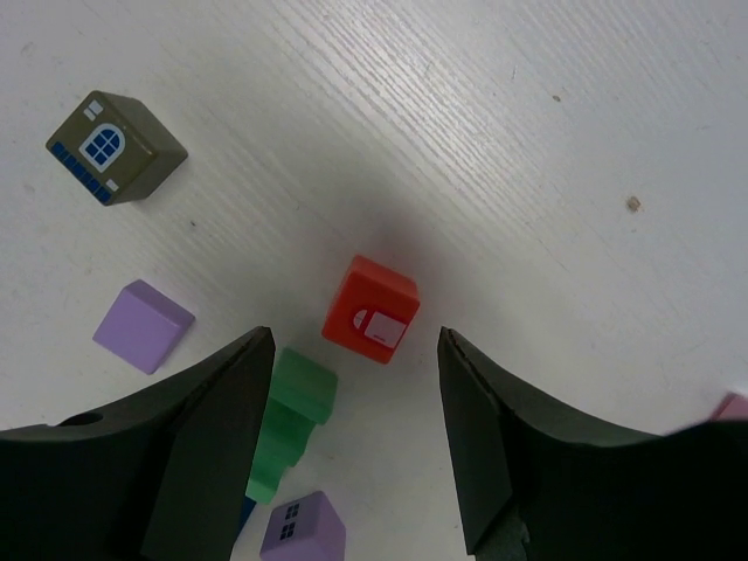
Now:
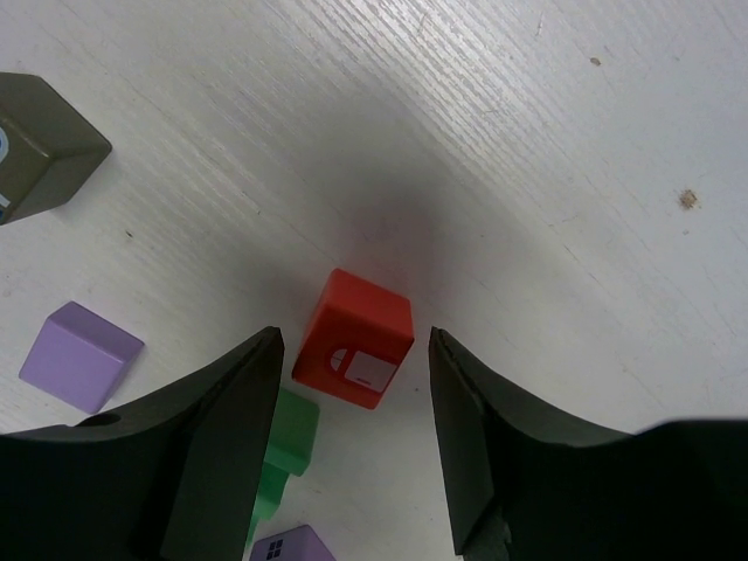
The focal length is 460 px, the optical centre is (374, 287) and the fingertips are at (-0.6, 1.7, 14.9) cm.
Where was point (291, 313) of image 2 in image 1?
[319, 291]
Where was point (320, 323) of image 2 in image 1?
[346, 289]
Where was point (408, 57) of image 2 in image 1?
[417, 93]
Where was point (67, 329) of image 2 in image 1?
[139, 298]
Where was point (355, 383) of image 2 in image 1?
[373, 340]
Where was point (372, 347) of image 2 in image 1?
[386, 309]
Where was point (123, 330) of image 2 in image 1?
[178, 304]
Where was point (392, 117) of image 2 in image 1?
[404, 137]
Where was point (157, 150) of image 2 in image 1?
[222, 157]
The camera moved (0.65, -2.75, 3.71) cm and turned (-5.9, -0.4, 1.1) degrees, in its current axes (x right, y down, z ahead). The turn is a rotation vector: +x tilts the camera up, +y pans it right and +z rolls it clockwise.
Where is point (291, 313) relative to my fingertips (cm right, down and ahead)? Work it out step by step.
In image 1: (319, 291)
Lens distortion: small
Corrected for the turn = (319, 291) rotated by (5.9, 0.4, -1.1) degrees = (322, 245)
Parallax in y = 245 - 313 = -68 px
Pixels from centre = 245 - 287 = -42 px
Depth = (focal length · move down - pixels from centre · move ahead) / parallax = (460 · (-2.75) - (-42) · 3.71) / (-68) = (-1265 - (-155.82)) / (-68) = -1109.18 / (-68) = 16.3 cm
Right of the camera = (x - centre x) · depth / focal length = (291 - 374) · 16.3 / 460 = -2.9 cm
Down from the camera = (y - centre y) · depth / focal length = (313 - 287) · 16.3 / 460 = 0.9 cm
From the fingertips = (right, down, depth) - fingertips = (-2.9, 0.9, 16.3) - (-0.6, 1.7, 14.9) = (-2.3, -0.8, 1.4) cm
Between the fingers? maybe
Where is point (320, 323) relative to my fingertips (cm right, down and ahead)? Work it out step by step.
In image 1: (346, 289)
Lens distortion: small
Corrected for the turn = (346, 289) rotated by (5.9, 0.4, -1.1) degrees = (349, 242)
Parallax in y = 242 - 323 = -81 px
Pixels from centre = 242 - 287 = -45 px
Depth = (focal length · move down - pixels from centre · move ahead) / parallax = (460 · (-2.75) - (-45) · 3.71) / (-81) = (-1265 - (-166.95)) / (-81) = -1098.05 / (-81) = 13.6 cm
Right of the camera = (x - centre x) · depth / focal length = (320 - 374) · 13.6 / 460 = -1.6 cm
Down from the camera = (y - centre y) · depth / focal length = (323 - 287) · 13.6 / 460 = 1.1 cm
From the fingertips = (right, down, depth) - fingertips = (-1.6, 1.1, 13.6) - (-0.6, 1.7, 14.9) = (-1.0, -0.6, -1.3) cm
Between the fingers? maybe
